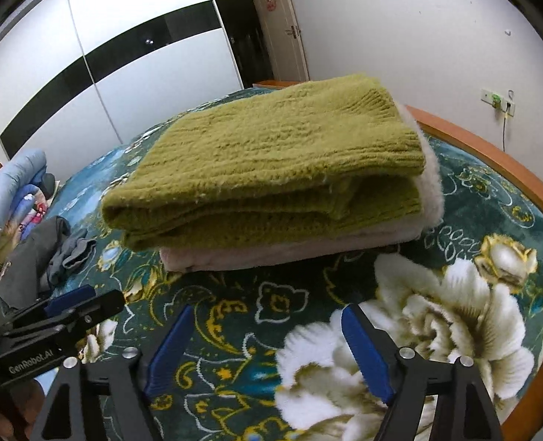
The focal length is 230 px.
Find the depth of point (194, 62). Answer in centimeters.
About 136 centimeters.

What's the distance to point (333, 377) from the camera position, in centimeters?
I'd say 15 centimeters.

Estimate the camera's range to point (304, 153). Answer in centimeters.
The camera is 14 centimeters from point (304, 153).

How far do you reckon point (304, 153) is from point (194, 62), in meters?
Around 1.79 meters.

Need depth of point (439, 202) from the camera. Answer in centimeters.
15 centimeters.

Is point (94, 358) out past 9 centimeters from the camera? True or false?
true

